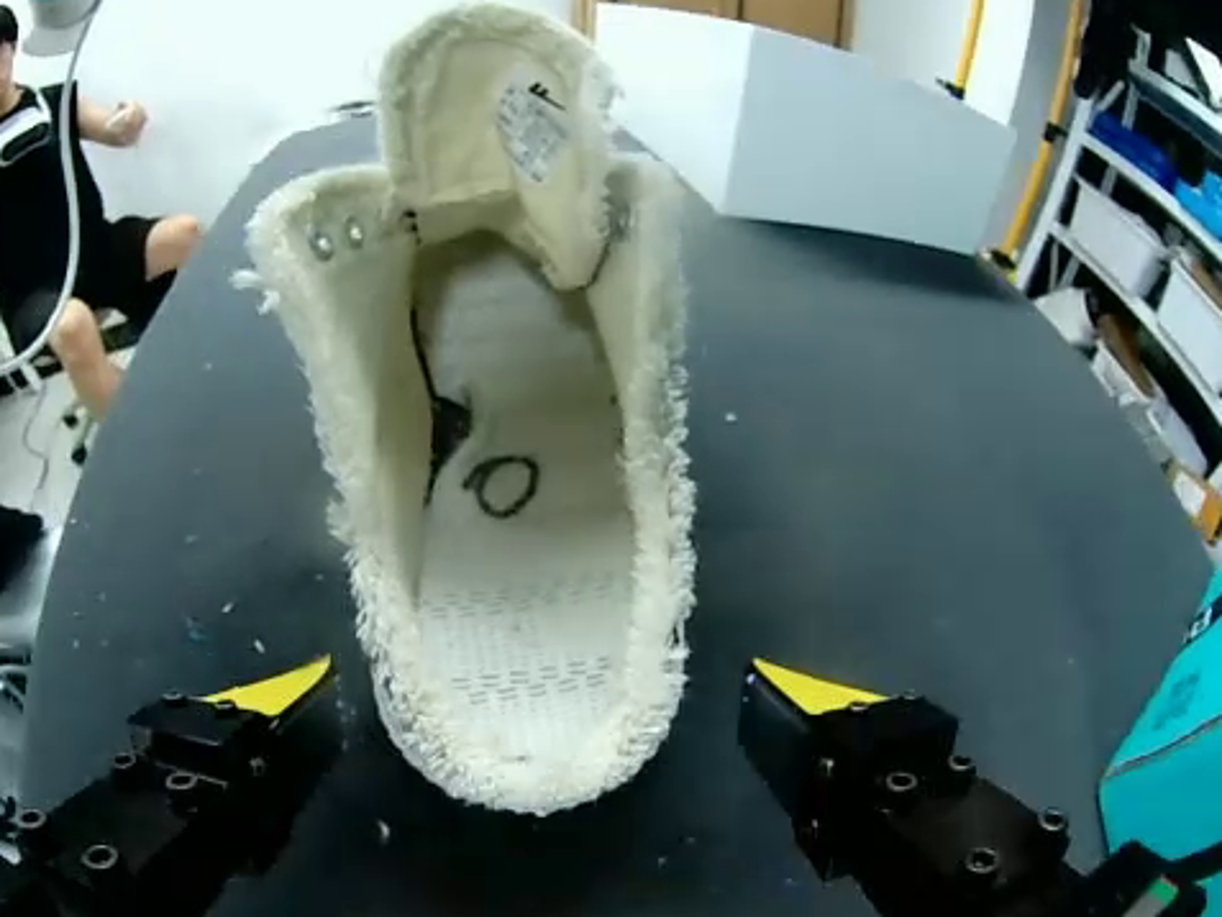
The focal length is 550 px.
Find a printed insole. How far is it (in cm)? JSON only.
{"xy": [526, 559], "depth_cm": 14.8}
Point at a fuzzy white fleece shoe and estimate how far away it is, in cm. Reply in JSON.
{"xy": [462, 295], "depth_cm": 22.9}
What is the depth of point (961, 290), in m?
0.307
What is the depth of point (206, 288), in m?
0.270
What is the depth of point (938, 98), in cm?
24.5
